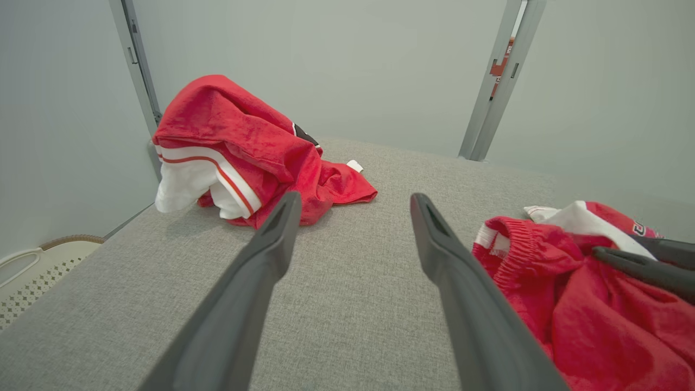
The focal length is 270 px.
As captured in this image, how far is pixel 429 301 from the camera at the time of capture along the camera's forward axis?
0.703 feet

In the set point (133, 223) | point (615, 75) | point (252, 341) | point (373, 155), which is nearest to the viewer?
point (252, 341)

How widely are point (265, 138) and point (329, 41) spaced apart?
1.787ft

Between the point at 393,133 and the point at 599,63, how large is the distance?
19.67 inches

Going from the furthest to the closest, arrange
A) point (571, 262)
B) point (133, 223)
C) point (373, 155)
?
point (373, 155)
point (133, 223)
point (571, 262)

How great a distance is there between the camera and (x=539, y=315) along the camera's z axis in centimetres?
17.9

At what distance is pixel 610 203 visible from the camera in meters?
0.359

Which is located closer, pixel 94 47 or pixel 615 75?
pixel 94 47

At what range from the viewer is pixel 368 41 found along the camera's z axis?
65.4 cm

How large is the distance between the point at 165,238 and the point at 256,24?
25.00 inches

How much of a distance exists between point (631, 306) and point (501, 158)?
0.664 m

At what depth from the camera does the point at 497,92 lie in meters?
0.661

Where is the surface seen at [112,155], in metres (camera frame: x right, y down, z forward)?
(-0.523, -0.073, 0.577)

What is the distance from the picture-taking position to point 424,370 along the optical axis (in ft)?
0.575

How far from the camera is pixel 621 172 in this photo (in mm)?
691

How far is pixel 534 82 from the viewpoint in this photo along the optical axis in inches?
24.82

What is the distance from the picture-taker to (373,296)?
21.5 centimetres

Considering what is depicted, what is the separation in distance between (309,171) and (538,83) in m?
0.657

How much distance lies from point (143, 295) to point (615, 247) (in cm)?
35.6

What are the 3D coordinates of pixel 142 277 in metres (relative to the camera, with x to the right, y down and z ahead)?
(-0.173, 0.077, 0.220)

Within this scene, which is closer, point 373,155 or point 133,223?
point 133,223

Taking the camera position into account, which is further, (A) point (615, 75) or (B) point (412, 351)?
(A) point (615, 75)

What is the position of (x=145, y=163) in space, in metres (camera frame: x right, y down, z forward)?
(-0.509, -0.062, 0.661)
